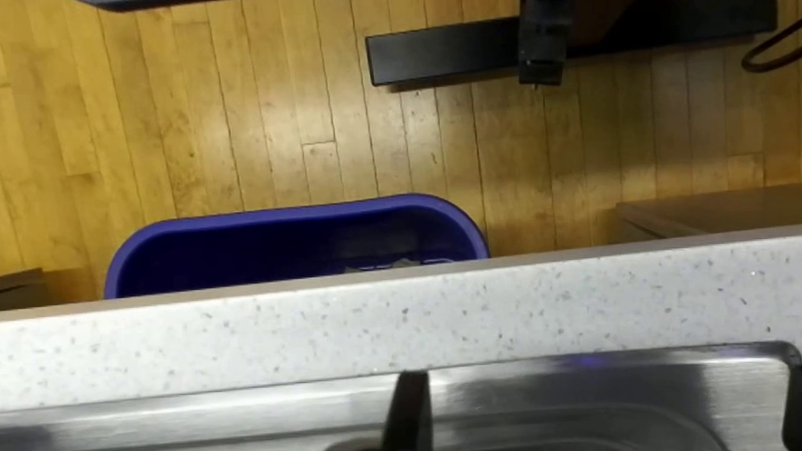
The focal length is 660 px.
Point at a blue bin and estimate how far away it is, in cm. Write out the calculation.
Position in the image: (297, 216)
Edge pixels: (111, 263), (475, 223)
Size in pixels = sqrt((475 - 111)**2 + (263 - 223)**2) = 366 px
Real size ~ 36.0 cm
Depth = focal length * real size / size in pixels = 660 * 36.0 / 366 = 64.9 cm
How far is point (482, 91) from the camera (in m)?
1.078
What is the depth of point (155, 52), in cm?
107.9
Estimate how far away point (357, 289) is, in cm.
27.6
